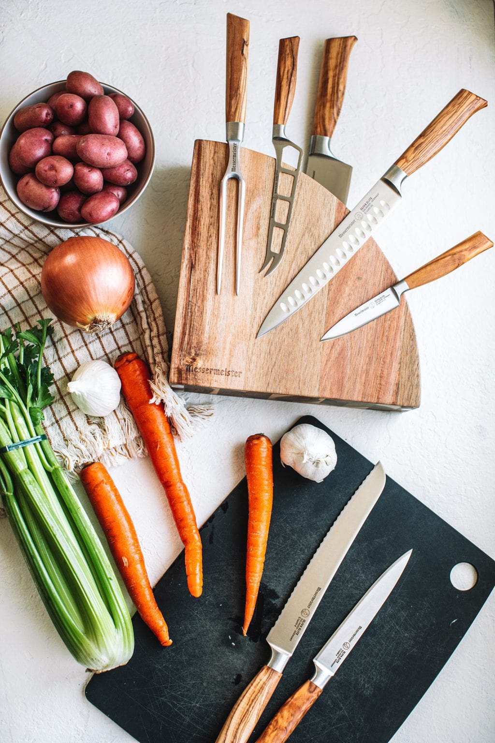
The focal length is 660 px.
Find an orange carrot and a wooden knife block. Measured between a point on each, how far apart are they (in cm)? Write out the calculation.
Orange carrot: pixel (162, 460), depth ≈ 71.2 cm
Wooden knife block: pixel (297, 340), depth ≈ 67.6 cm
Difference in the image plane ≈ 19.2 cm
Depth difference = 71.2 − 67.6 = 3.6 cm
Total distance = √(difference in the image plane² + depth difference²) = √(19.2² + 3.6²) = 19.5 cm
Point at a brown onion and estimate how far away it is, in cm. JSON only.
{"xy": [87, 283], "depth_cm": 64.9}
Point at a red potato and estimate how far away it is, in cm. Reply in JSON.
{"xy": [102, 151], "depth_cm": 64.3}
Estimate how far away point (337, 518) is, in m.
0.72
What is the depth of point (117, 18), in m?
0.76
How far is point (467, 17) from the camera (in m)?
0.80
